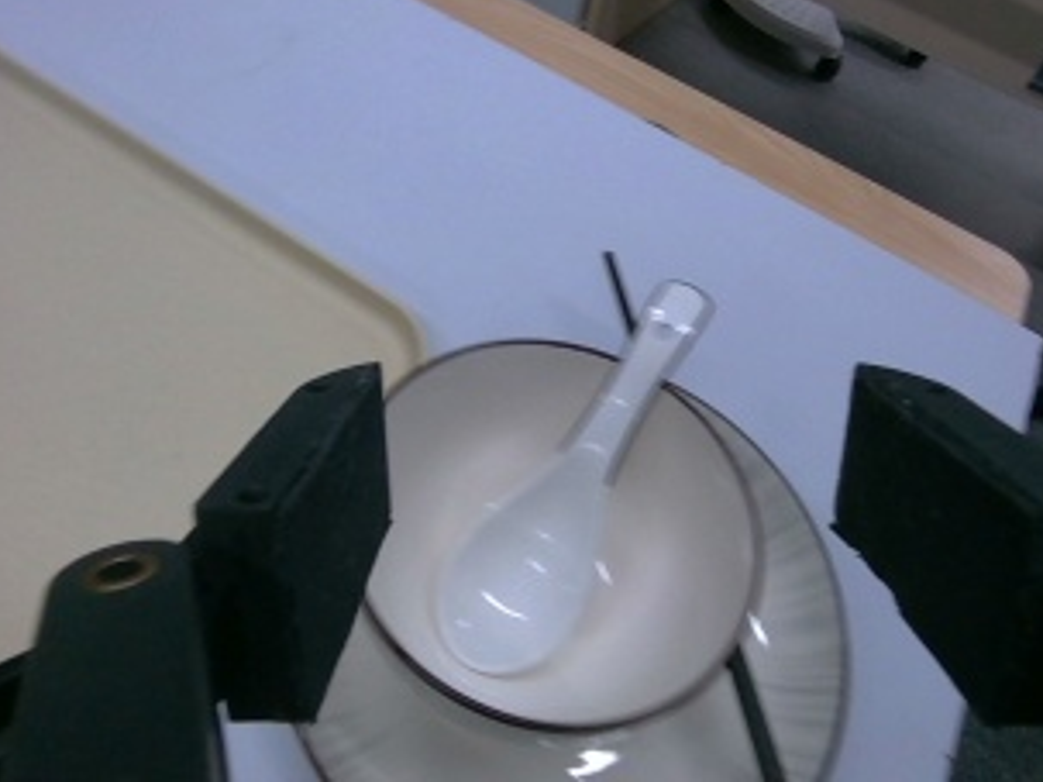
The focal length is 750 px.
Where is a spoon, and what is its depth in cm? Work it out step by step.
Pixel: (518, 583)
Edges: (468, 662), (708, 301)
Size in pixels = sqrt((708 - 468)^2 + (662 - 301)^2) = 433 px
Real size: about 13.1 cm
Distance from the camera = focal length * real size / size in pixels = 750 * 13.1 / 433 = 22.7 cm
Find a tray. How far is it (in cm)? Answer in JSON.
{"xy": [98, 322], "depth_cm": 28.8}
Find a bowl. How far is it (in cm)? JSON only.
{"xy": [483, 411], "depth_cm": 23.5}
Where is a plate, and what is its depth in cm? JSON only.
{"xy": [397, 732], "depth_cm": 20.8}
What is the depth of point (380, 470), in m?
0.10
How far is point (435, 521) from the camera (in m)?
0.23
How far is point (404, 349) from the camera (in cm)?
30.5
